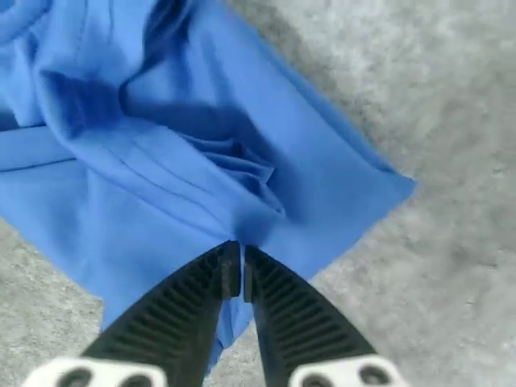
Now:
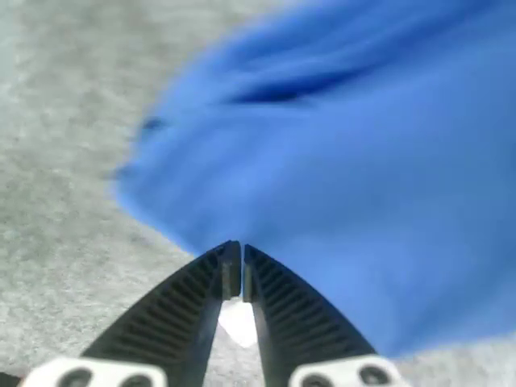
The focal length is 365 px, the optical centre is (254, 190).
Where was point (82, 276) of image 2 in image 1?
out of view
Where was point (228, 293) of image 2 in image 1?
on the gripper
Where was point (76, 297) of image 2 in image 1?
out of view
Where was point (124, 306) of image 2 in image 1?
[11, 347]
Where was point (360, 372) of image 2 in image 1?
on the gripper
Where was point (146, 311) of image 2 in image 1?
on the gripper
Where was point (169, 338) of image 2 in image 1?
on the gripper
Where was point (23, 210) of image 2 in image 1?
out of view
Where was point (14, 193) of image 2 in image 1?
out of view
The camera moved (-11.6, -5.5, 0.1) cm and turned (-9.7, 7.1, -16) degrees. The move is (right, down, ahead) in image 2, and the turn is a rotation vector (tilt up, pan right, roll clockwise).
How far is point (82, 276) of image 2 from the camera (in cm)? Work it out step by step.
Match in image 1: out of view, so can't triangulate
Estimated depth ≈ 19.7 cm
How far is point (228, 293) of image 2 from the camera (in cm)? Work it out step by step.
Match in image 1: it moves with the camera, so can't triangulate
Estimated depth ≈ 12.1 cm
